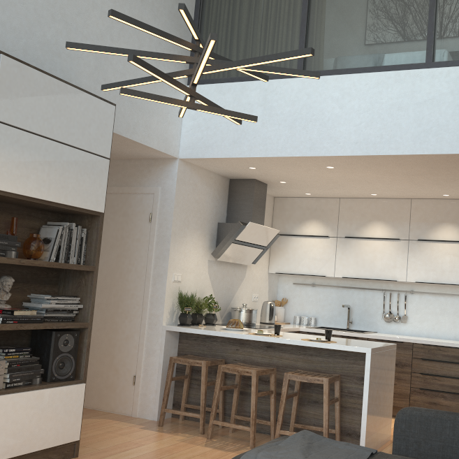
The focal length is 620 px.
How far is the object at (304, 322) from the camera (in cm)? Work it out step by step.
Edge pixels: (293, 320), (316, 322)
Actual size ≈ 28.8 cm
Size in the image = √((316 − 293)² + (322 − 320)²) = 23 px
Distance from the camera = focal length × actual size / size in the image = 620 × 28.8 / 23 = 776.3 cm
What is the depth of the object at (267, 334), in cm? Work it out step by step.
Edge pixels: (250, 332), (282, 336)
Actual size ≈ 27.9 cm
Size in the image = √((282 − 250)² + (336 − 332)²) = 32 px
Distance from the camera = focal length × actual size / size in the image = 620 × 27.9 / 32 = 540.6 cm
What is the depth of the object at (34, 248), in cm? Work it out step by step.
Edge pixels: (33, 233), (33, 259)
Actual size ≈ 16.9 cm
Size in the image = 259 − 233 = 26 px
Distance from the camera = focal length × actual size / size in the image = 620 × 16.9 / 26 = 403.0 cm
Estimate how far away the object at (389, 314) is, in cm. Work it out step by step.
Edge pixels: (397, 292), (397, 322)
Actual size ≈ 35.3 cm
Size in the image = 322 − 292 = 30 px
Distance from the camera = focal length × actual size / size in the image = 620 × 35.3 / 30 = 729.5 cm
